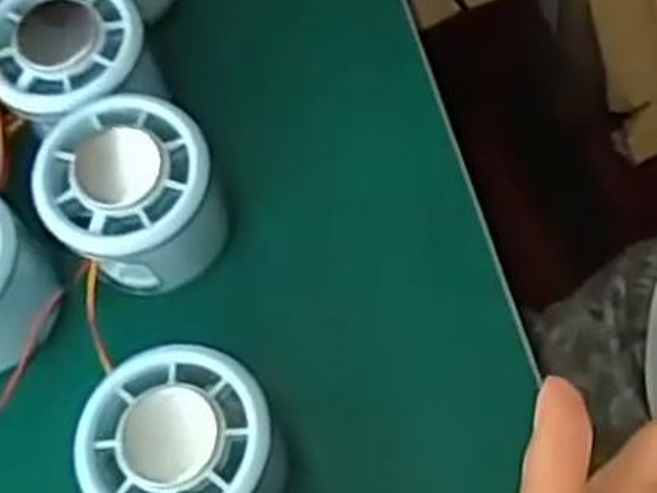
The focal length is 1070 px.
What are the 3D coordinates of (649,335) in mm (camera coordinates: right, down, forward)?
(161, 44, 528)

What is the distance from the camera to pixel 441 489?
0.418 m

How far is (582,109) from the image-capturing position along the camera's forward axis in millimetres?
656

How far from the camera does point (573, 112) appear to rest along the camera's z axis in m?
0.656

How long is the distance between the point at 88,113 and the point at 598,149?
38.5 centimetres

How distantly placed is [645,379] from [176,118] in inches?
11.16

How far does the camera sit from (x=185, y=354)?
34.4cm

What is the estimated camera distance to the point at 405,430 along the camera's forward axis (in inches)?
16.83

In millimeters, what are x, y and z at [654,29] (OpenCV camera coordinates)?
(174, -116, 553)

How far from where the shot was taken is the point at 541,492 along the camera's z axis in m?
0.215

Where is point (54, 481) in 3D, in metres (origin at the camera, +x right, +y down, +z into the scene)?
(-0.104, 0.090, 0.433)

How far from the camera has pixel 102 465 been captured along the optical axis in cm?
33.5

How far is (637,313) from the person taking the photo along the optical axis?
0.543 m

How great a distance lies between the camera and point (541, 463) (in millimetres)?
216
